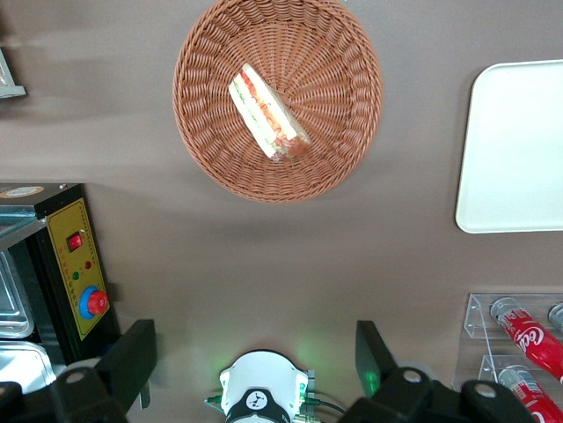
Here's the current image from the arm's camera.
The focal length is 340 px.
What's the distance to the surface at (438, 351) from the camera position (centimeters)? Around 68.6 centimeters
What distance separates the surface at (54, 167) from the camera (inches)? Around 23.0 inches
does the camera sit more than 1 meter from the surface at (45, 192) No
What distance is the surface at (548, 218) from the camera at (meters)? Around 0.570 meters
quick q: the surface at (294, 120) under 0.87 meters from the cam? Yes
